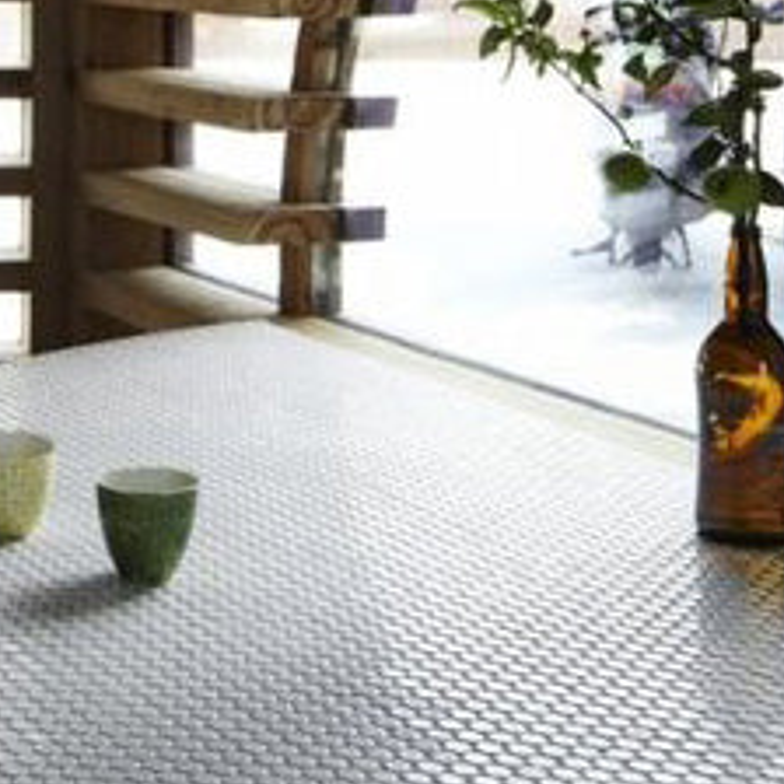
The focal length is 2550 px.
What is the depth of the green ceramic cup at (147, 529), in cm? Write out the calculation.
Opposite edges: (147, 467), (147, 590)
Actual size: about 10.9 cm
Size in pixels = 590 - 467 = 123 px
Depth = focal length * actual size / size in pixels = 2550 * 10.9 / 123 = 226.0 cm
